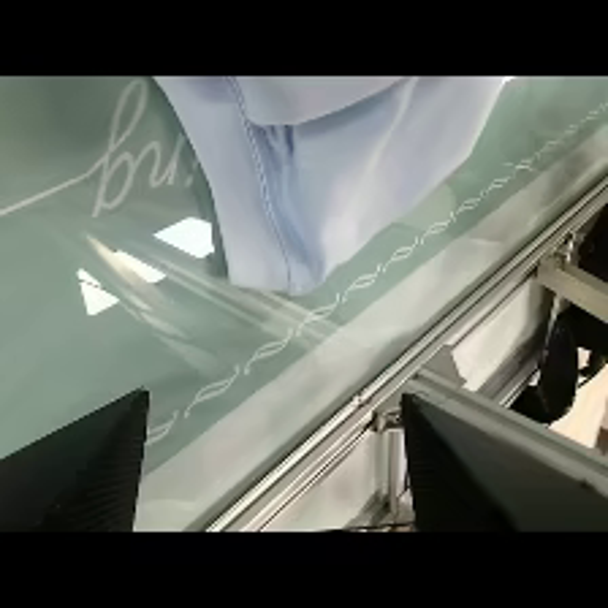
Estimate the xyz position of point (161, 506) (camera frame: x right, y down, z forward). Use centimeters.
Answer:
(-5.3, 8.3, 28.3)

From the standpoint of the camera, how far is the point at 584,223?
534mm

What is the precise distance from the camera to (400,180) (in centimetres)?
27.6

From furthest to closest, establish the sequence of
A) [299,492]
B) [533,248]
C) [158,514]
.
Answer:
[533,248], [299,492], [158,514]

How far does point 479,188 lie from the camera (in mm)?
398

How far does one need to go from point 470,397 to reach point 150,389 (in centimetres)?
19.7

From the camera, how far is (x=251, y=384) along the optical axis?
0.300 meters

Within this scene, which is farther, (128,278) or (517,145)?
(517,145)

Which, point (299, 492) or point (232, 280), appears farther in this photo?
point (299, 492)

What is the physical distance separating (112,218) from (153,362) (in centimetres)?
6.2

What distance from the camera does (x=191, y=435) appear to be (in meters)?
0.281

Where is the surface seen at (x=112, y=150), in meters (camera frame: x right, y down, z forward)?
(-0.054, -0.052, 0.205)

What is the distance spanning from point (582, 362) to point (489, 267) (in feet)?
0.744

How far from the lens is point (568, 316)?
56.8 cm

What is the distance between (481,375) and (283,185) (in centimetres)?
31.3

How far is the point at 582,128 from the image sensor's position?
0.486 m

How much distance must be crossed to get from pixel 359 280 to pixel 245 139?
117 mm

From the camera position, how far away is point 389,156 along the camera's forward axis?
0.873 ft

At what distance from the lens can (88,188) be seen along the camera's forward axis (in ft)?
0.666

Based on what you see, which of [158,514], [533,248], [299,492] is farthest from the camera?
[533,248]

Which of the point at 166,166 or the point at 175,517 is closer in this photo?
the point at 166,166

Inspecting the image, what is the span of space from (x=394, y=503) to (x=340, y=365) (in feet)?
0.533

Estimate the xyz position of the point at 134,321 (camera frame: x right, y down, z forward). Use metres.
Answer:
(-0.054, 0.003, 0.236)
